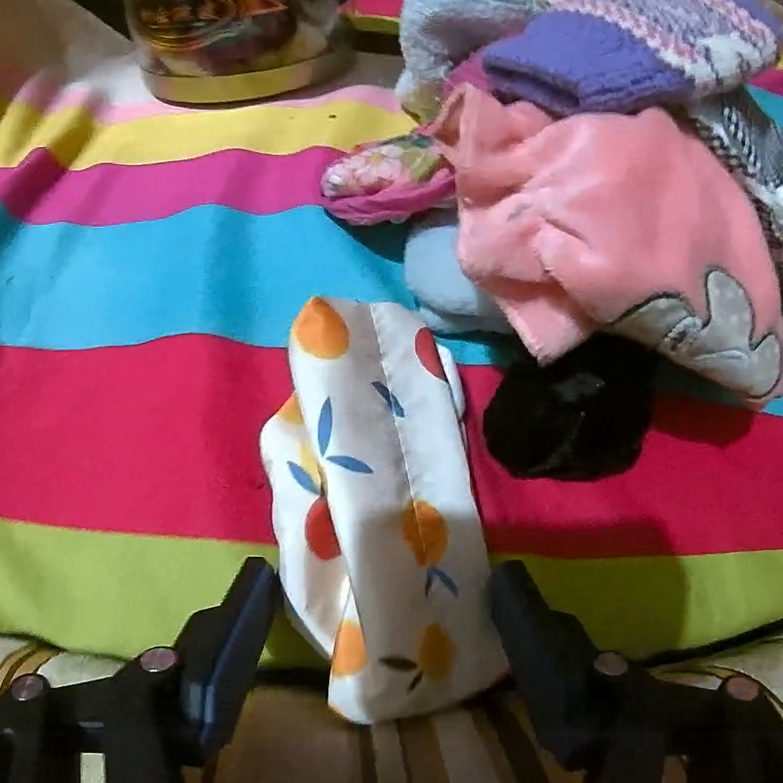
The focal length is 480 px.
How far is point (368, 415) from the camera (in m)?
0.110
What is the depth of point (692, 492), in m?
0.146
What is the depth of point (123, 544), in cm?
11.6
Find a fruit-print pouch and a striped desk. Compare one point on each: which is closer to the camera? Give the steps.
Fruit-print pouch: at (382, 495), depth: about 10.5 cm
Striped desk: at (65, 403), depth: about 12.6 cm
Depths: 10.5 < 12.6
Answer: fruit-print pouch
